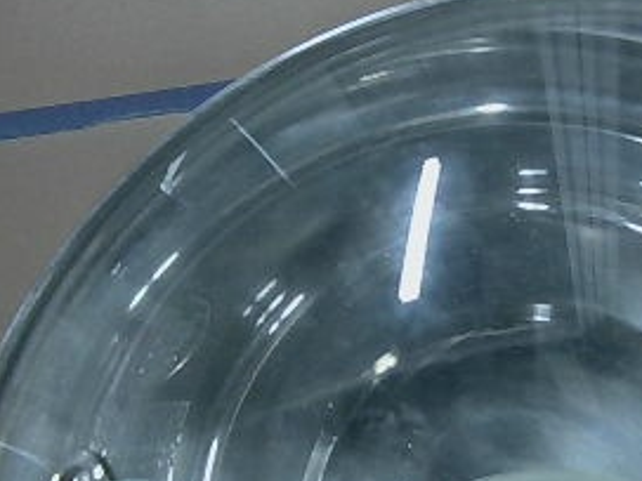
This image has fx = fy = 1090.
depth diff pixel [95, 234] - pixel [593, 479]: 0.073 metres.
pixel [130, 34] distance from viewpoint: 0.398 metres.
camera-to-pixel [378, 324] distance: 0.271 metres.
pixel [284, 83] z distance from camera: 0.238 metres.
pixel [629, 147] camera depth: 0.245 metres.
viewer distance to pixel [591, 392]: 0.275 metres.
